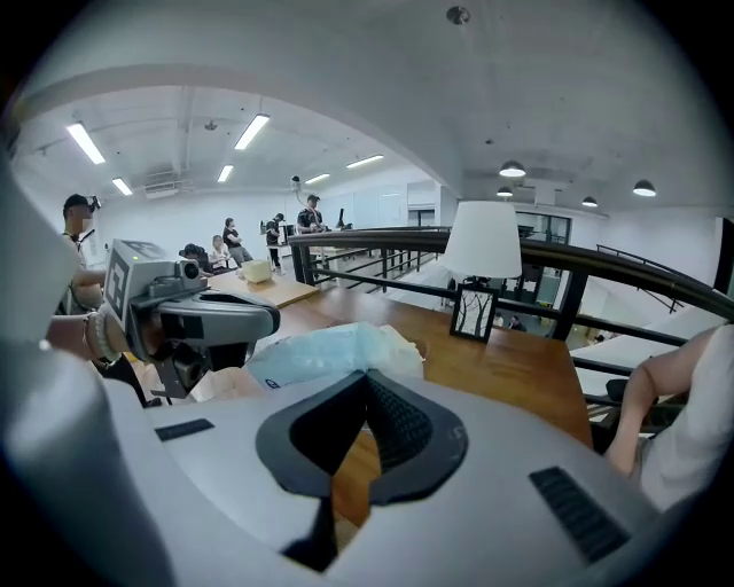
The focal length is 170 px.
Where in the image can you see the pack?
(326, 349)

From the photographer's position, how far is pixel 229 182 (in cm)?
339.6

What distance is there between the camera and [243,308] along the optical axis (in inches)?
4.41

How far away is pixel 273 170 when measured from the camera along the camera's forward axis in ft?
13.459

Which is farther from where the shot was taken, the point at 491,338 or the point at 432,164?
the point at 432,164

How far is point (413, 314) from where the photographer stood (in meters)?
0.545

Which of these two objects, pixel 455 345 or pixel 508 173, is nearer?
pixel 455 345

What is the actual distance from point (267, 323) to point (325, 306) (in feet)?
1.709

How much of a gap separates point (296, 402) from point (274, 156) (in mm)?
5272

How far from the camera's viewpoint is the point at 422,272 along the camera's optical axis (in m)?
3.127

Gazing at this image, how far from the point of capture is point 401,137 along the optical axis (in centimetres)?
175.2

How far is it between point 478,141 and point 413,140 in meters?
1.961

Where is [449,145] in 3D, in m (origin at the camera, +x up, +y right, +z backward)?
(2.902, 1.592, -2.733)

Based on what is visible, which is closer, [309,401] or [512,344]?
[309,401]

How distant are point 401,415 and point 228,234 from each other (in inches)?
148.63

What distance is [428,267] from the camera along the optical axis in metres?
3.451

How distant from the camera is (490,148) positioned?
265.7 cm

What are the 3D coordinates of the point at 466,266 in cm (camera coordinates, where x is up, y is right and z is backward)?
(4.8, 20.8, -34.8)
